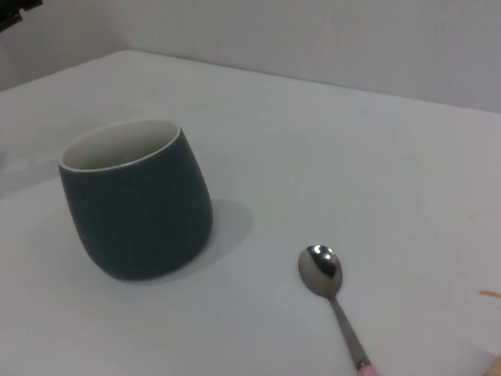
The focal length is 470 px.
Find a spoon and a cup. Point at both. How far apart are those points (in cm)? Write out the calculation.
Spoon: pixel (321, 272), depth ~ 29.9 cm
Cup: pixel (138, 199), depth ~ 29.1 cm
Gap in the image plane ~ 12.2 cm
Depth gap = 29.9 - 29.1 = 0.8 cm
Distance = sqrt(gap in the image plane**2 + depth gap**2) = sqrt(12.2**2 + 0.8**2) = 12.2 cm
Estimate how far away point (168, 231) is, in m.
0.31
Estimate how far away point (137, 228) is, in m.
0.30
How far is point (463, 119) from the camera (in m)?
0.44
